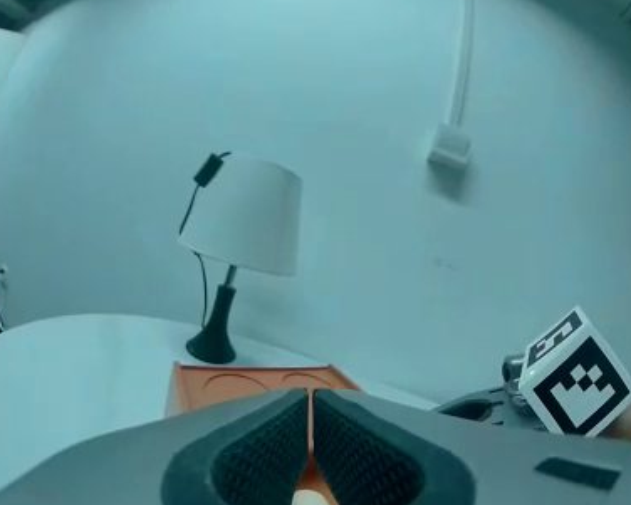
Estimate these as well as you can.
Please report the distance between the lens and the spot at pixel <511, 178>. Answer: 54.9 centimetres from the camera.
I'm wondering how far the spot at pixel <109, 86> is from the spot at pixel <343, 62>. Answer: Somewhere around 88.2 centimetres.
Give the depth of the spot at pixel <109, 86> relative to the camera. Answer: Close to 71.8 centimetres.
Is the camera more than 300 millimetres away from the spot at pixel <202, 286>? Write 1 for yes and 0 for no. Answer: 1
